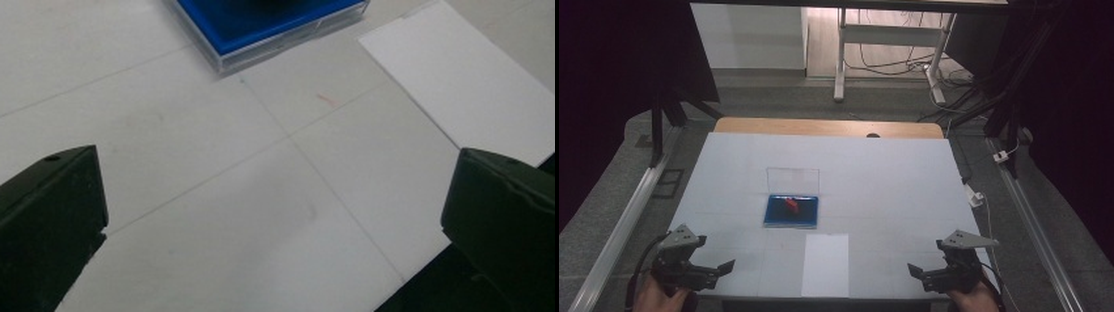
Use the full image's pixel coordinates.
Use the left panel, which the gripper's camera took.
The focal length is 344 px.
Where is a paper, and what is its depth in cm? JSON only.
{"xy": [469, 87], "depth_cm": 25.4}
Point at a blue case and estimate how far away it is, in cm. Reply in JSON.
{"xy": [272, 24], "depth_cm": 23.0}
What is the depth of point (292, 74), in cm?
23.4
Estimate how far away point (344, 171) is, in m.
0.208
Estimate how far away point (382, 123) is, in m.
0.227
